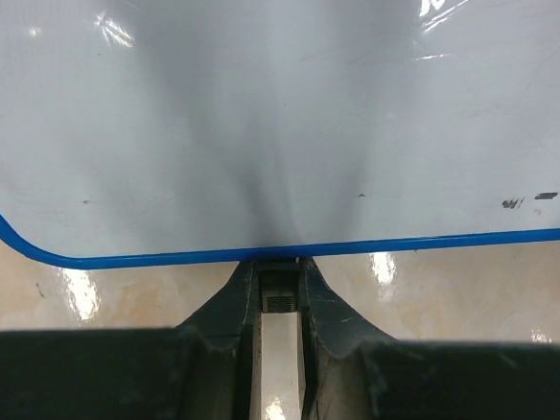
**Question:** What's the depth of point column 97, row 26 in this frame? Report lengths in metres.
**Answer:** 0.118 m from the camera.

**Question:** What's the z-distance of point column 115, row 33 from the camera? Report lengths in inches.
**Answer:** Looks like 4.7 in.

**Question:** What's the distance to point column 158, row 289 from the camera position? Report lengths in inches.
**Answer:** 5.9 in or so.

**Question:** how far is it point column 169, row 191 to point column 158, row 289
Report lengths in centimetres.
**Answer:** Roughly 4.0 cm in a straight line.

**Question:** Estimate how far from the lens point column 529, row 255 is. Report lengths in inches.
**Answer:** Approximately 6.4 in.

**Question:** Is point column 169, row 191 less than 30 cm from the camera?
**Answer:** Yes.

